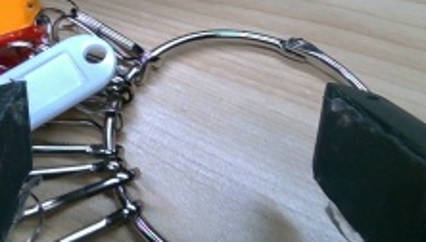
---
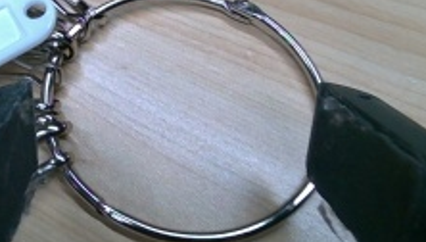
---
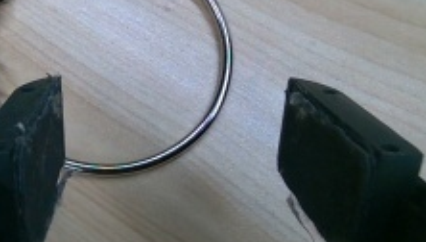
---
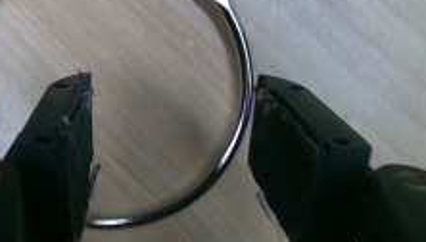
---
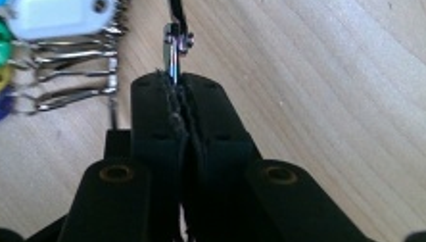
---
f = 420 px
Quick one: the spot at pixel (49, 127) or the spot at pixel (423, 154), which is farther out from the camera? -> The spot at pixel (423, 154)
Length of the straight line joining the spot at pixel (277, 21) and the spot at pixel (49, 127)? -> Approx. 115 millimeters
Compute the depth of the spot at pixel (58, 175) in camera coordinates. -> Approx. 192 millimeters
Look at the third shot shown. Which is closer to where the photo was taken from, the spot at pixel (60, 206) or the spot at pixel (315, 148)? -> The spot at pixel (315, 148)
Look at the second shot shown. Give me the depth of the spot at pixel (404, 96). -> Approx. 147 millimeters
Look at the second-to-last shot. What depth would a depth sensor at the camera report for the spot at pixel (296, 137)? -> Approx. 83 millimeters
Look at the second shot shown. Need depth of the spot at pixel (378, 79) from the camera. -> Approx. 148 millimeters
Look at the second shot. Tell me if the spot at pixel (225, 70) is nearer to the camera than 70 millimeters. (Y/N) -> N
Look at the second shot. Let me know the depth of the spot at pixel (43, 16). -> Approx. 119 millimeters
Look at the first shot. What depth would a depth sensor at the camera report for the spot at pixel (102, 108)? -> Approx. 129 millimeters
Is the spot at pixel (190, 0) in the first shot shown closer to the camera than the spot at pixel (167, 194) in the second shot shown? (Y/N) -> N
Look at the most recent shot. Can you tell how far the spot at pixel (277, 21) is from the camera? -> Approx. 191 millimeters
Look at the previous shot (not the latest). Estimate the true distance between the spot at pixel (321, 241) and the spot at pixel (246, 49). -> Approx. 63 millimeters
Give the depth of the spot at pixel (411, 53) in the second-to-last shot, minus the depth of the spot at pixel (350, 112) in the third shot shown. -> 54 millimeters
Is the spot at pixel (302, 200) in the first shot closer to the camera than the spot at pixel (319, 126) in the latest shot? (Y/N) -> Y
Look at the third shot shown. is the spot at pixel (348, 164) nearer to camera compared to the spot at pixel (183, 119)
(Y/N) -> Y
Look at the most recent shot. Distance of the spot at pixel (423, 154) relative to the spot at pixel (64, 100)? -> Approx. 170 millimeters
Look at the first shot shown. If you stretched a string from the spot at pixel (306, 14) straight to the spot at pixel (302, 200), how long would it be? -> Approx. 76 millimeters
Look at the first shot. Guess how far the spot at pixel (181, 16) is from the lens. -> Approx. 159 millimeters
